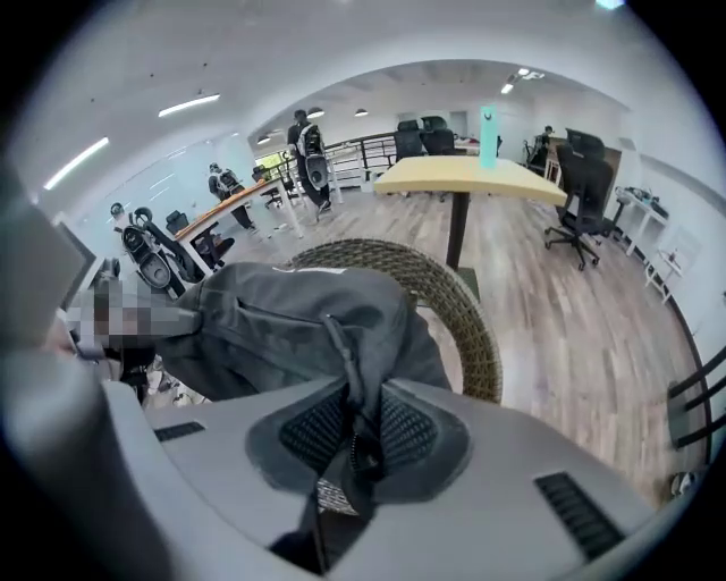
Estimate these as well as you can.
> Check whether the distance from the camera to the chair @ (454, 305) exceeds 2 ft.
No.
> Find the real distance, not the image one, between the chair @ (454, 305) and the spot at (315, 191). (Unit: feet)
8.8 ft.
> Need the closer of the spot at (315, 191) and the spot at (515, 285) to the camera.
The spot at (515, 285).
> Please identify which of the spot at (234, 205) and the spot at (360, 222) is nearest the camera.
The spot at (234, 205).
> From this vantage point, how far off is the spot at (489, 306) in feet?
3.1 ft.
> What's the camera's distance to the spot at (438, 207) in feet?
6.7 ft.
